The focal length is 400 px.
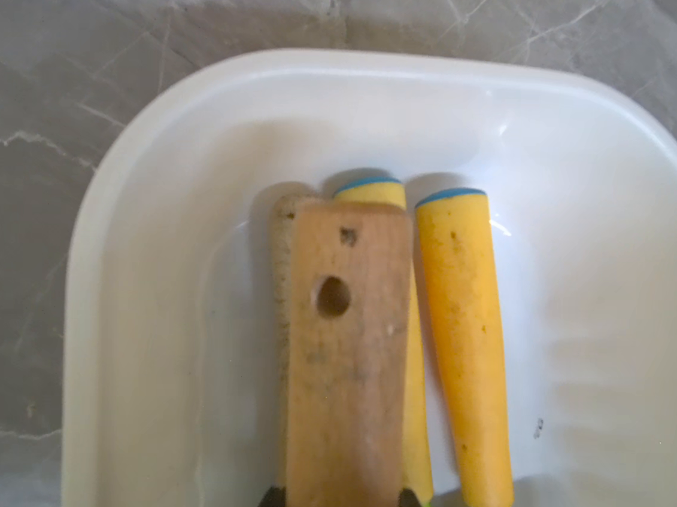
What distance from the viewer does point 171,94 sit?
85 mm

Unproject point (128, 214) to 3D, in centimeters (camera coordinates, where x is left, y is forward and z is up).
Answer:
(4.3, 8.1, 0.7)

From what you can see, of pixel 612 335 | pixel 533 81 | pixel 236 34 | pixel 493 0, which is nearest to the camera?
pixel 533 81

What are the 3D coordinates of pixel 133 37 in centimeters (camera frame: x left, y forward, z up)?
(7.7, 15.4, 7.5)

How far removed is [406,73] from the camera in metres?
0.10

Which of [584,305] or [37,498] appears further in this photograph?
[584,305]

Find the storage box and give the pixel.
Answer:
(140,284)

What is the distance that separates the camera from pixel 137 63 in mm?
152

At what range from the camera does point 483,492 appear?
13.1 cm

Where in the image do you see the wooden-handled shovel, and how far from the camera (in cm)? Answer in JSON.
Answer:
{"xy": [346, 372], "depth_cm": 7.1}

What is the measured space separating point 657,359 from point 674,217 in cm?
4.2

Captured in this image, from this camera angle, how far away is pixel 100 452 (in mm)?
70

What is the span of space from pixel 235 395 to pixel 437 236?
0.09 metres

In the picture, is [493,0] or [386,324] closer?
[386,324]

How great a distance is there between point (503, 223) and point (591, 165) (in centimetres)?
3.9

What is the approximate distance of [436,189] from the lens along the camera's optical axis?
0.488 feet

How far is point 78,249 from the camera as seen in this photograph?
0.246 feet

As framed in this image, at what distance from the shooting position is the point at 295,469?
0.244ft

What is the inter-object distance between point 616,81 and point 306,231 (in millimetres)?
213
